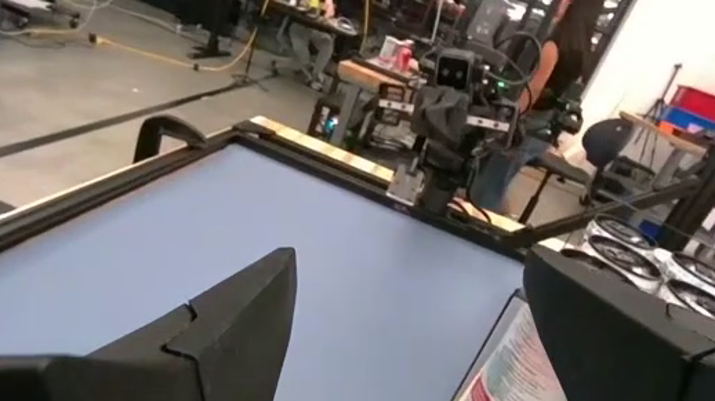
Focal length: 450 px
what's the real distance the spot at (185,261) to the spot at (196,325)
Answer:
17.4 in.
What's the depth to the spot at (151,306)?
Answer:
16.3 in.
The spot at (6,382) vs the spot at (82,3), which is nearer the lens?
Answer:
The spot at (6,382).
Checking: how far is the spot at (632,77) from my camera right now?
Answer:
135.0 in.
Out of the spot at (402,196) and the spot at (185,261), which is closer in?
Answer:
The spot at (185,261).
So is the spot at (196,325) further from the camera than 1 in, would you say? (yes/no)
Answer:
Yes.
